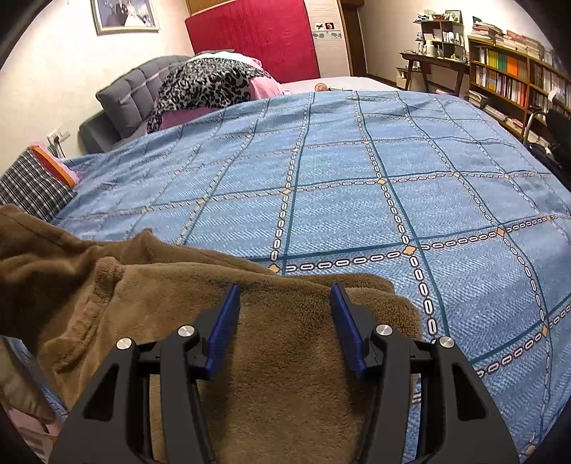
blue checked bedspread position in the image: (357, 186)
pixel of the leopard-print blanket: (211, 83)
